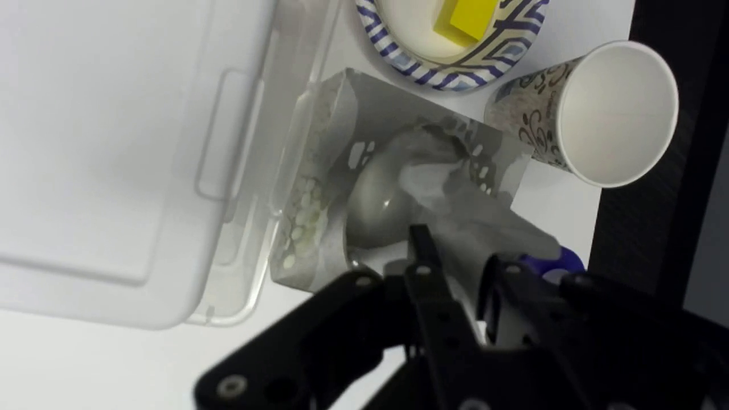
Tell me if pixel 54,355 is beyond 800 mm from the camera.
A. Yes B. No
B
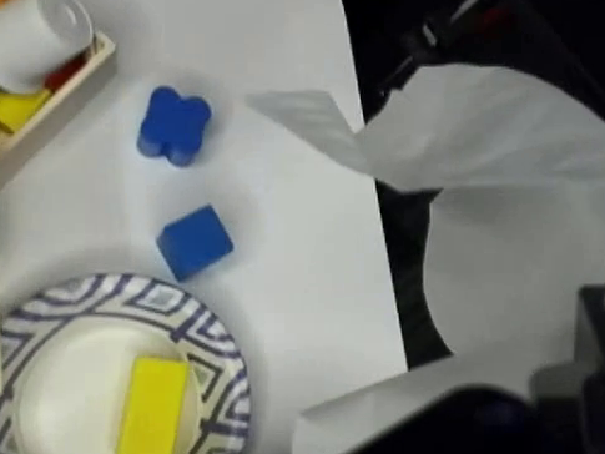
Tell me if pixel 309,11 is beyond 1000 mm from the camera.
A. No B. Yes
A
